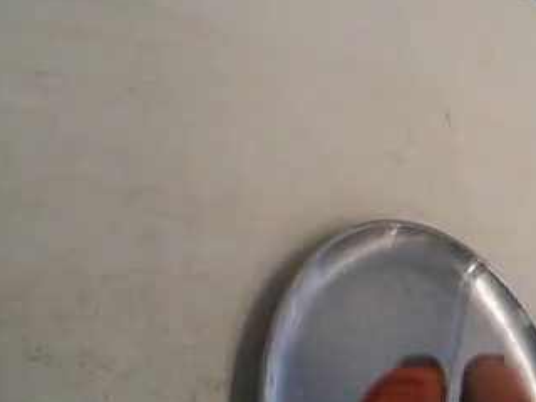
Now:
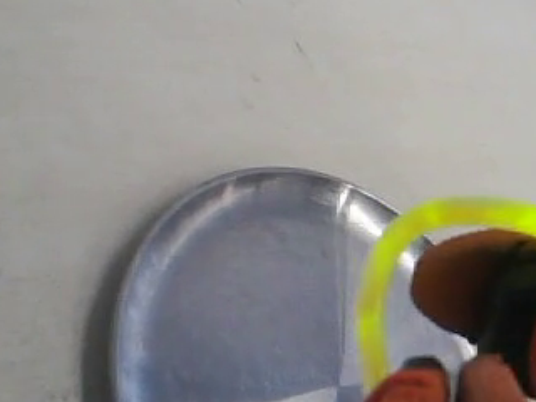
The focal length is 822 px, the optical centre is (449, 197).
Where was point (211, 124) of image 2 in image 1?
[368, 173]
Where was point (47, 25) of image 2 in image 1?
[257, 62]
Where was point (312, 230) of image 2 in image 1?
[433, 287]
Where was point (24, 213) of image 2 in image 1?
[214, 220]
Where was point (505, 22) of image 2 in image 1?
out of view
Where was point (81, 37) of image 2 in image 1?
[281, 77]
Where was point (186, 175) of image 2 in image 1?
[341, 214]
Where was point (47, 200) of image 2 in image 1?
[233, 212]
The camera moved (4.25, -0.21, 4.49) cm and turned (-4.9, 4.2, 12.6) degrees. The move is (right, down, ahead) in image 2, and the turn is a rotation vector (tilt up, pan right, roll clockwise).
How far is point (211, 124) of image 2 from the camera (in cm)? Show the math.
Match in image 1: (368, 173)
Lens distortion: small
Corrected for the turn = (368, 173) rotated by (4.9, -4.2, -12.6) degrees = (295, 127)
Shift in x = 295 - 211 = 84 px
Pixels from centre = 295 - 449 = -154 px
Depth = (focal length · move right - pixels from centre · move ahead) / shift = (822 · 4.25 - (-154) · 4.49) / 84 = (3493.5 - (-691.46)) / 84 = 4184.96 / 84 = 49.8 cm
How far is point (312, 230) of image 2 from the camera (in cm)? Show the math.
Match in image 1: (433, 287)
Lens distortion: small
Corrected for the turn = (433, 287) rotated by (4.9, -4.2, -12.6) degrees = (386, 225)
Shift in x = 386 - 312 = 74 px
Pixels from centre = 386 - 449 = -63 px
Depth = (focal length · move right - pixels from centre · move ahead) / shift = (822 · 4.25 - (-63) · 4.49) / 74 = (3493.5 - (-282.87)) / 74 = 3776.37 / 74 = 51.0 cm
